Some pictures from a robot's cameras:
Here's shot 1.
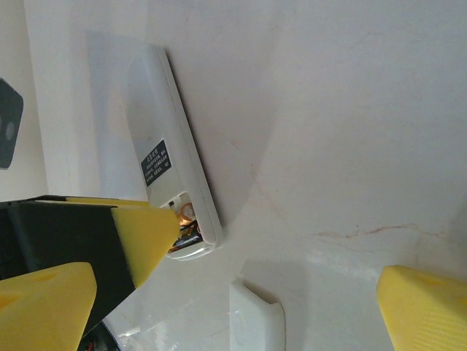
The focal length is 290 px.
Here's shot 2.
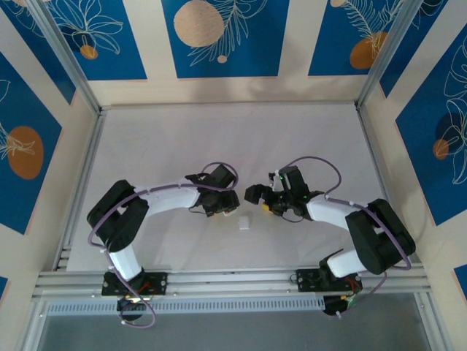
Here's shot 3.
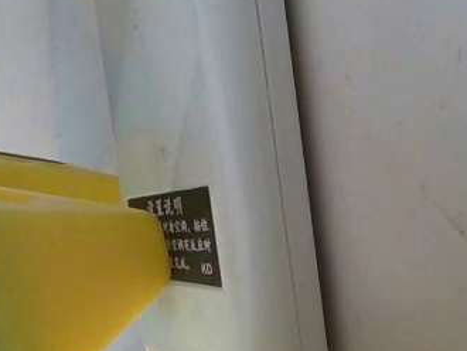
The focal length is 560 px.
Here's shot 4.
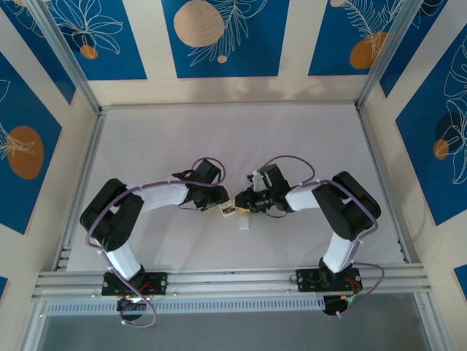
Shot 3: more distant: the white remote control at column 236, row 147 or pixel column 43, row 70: pixel column 43, row 70
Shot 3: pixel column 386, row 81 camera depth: 8.2 cm
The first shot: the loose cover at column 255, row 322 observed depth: 14.4 cm
